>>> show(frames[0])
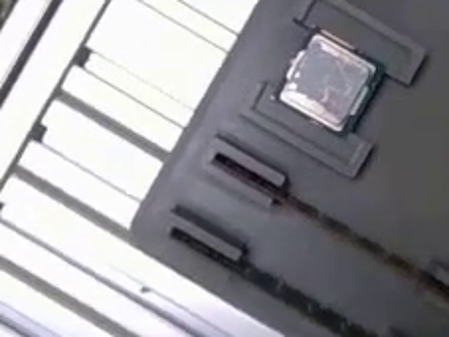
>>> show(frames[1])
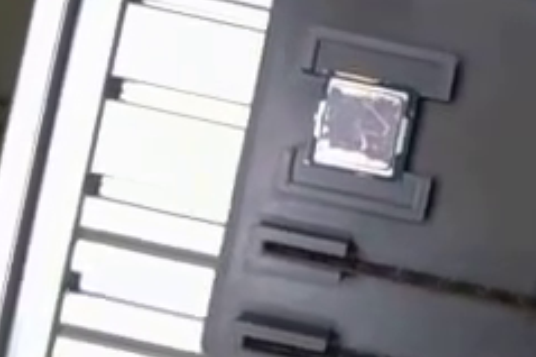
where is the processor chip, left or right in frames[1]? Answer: right
